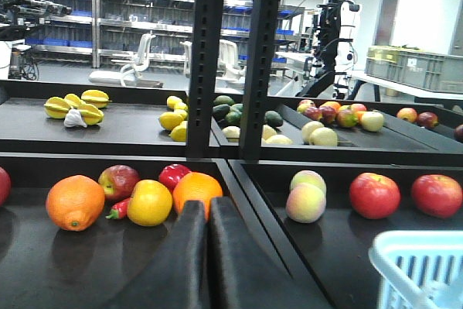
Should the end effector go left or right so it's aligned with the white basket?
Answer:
right
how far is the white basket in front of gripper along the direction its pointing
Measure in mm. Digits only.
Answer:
255
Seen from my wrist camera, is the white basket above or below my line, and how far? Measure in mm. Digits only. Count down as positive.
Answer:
+236
